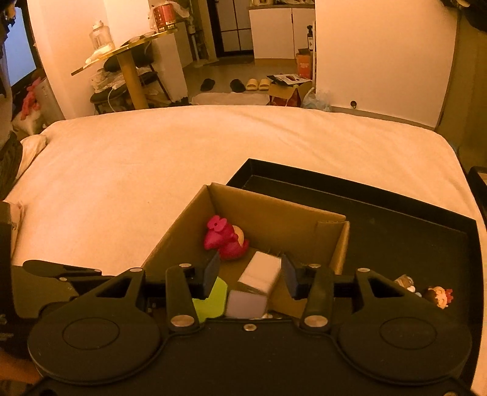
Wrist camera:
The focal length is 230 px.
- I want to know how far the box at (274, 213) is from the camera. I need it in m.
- About 0.229 m from the camera.
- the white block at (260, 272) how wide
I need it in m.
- Maybe 0.036 m.
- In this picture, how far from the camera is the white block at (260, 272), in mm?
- 239 mm.
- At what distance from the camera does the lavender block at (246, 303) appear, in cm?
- I'd say 19.5 cm.
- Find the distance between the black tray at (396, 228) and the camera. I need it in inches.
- Somewhere near 11.2 in.
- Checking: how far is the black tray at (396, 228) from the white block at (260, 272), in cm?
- Around 21.2 cm.
